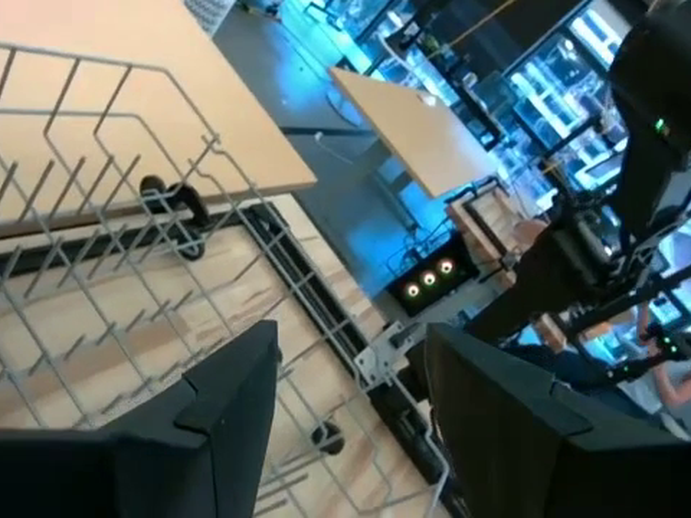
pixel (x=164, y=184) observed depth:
25 inches.
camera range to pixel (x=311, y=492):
21 inches.
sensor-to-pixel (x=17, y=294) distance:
17 inches.
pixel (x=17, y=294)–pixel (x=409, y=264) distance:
104 inches.
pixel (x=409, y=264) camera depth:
116 inches.
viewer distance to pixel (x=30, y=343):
16 inches.
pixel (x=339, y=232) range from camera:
102 inches.
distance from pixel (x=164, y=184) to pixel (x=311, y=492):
17 inches.
